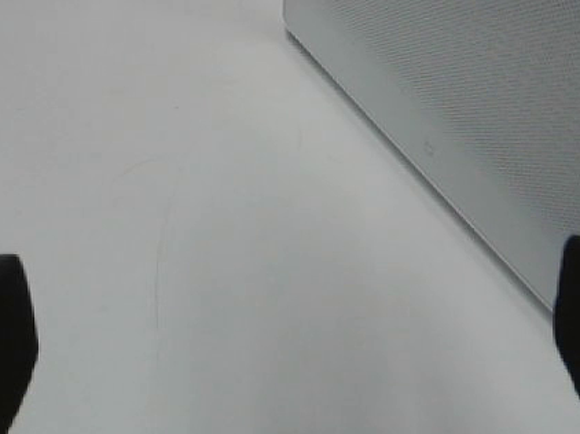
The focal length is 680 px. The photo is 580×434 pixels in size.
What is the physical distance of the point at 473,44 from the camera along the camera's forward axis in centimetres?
34.9

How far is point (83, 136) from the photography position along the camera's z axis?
1.567 ft

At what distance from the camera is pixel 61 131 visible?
0.481m

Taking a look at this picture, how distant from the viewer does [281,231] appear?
0.434m

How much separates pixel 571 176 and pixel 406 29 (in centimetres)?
13.2

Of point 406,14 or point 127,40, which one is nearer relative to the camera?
point 406,14

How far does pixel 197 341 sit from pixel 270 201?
0.105 meters

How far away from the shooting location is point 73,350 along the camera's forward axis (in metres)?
0.387

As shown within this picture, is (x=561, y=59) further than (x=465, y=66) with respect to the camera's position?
No

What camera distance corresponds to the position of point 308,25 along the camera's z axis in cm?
50.4

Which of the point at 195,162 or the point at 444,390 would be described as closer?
the point at 444,390

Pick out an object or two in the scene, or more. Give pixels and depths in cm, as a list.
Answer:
- microwave (518, 78): 33.1 cm

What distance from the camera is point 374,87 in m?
0.460

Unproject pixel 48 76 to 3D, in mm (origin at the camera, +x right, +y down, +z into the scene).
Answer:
(-184, -107, 513)

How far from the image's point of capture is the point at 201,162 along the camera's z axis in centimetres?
46.6

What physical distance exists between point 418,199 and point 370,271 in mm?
65

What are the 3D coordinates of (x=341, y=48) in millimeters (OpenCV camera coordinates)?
(37, -120, 475)

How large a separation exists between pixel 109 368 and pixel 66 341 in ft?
0.100
